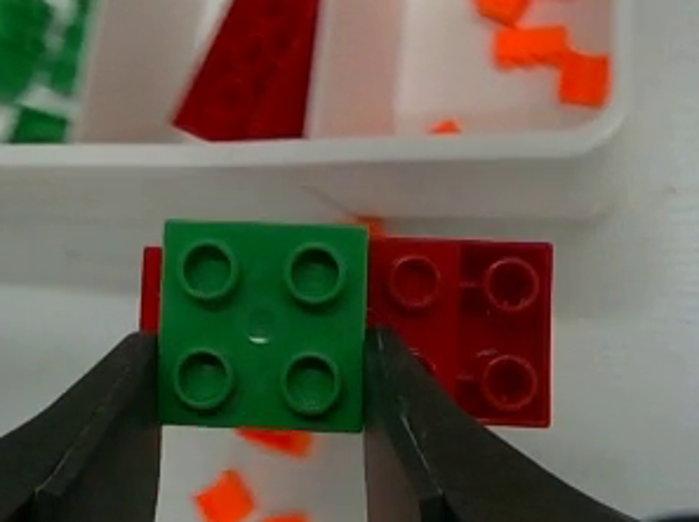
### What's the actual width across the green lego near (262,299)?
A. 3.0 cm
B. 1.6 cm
A

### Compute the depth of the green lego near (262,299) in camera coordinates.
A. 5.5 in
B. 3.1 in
A

